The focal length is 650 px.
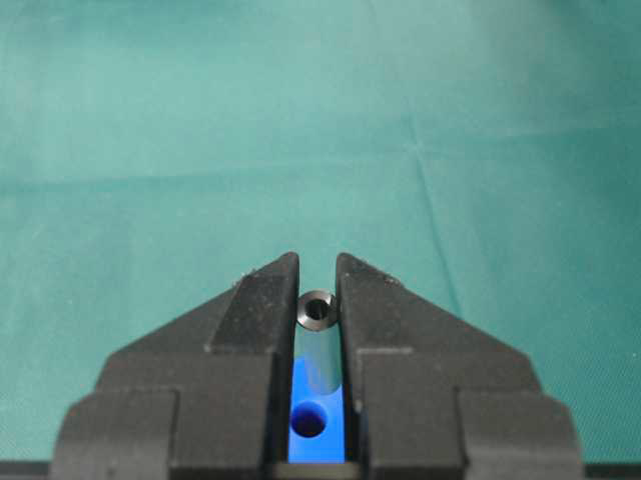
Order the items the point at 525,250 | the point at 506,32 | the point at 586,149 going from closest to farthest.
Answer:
1. the point at 525,250
2. the point at 586,149
3. the point at 506,32

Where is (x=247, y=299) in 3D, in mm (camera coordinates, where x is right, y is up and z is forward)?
(-12, -9, 119)

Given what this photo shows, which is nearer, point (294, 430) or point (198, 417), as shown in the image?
point (198, 417)

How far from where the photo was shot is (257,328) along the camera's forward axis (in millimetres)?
106

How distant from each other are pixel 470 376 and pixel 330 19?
0.391 meters

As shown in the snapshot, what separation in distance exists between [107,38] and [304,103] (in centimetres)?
14.2

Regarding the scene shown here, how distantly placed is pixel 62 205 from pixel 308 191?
0.432ft

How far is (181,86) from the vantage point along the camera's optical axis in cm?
39.9

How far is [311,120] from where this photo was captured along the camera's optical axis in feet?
1.263

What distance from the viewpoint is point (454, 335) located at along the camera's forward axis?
101 mm

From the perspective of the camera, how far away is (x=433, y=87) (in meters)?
0.403

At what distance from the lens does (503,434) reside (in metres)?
0.078

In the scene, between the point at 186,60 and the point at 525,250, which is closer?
the point at 525,250

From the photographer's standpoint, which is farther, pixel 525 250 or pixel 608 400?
pixel 525 250

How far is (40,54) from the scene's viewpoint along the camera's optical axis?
1.358ft

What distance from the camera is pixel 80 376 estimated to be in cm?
29.3

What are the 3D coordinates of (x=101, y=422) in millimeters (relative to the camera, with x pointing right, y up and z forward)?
(-26, -21, 79)

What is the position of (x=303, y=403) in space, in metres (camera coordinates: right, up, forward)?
(-0.005, -0.057, 0.242)

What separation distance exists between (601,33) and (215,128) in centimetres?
26.6

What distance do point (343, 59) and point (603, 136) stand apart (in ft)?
0.540

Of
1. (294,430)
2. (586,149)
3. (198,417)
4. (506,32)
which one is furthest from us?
(506,32)

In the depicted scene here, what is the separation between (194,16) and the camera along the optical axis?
0.438 meters

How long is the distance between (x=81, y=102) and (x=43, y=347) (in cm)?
16.2
